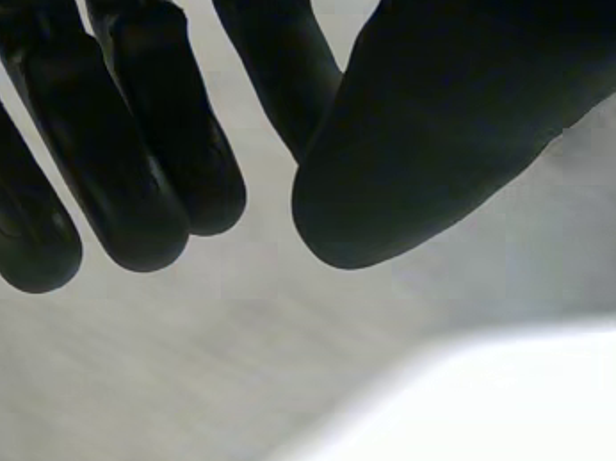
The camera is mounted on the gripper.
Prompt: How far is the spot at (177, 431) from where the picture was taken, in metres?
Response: 0.672

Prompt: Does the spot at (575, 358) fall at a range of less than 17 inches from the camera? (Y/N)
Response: N

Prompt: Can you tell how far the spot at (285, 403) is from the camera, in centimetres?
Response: 75.9

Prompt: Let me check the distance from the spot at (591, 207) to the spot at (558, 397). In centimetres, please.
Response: 64.1

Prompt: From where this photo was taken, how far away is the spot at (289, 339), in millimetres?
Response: 781

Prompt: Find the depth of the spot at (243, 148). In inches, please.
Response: 31.3

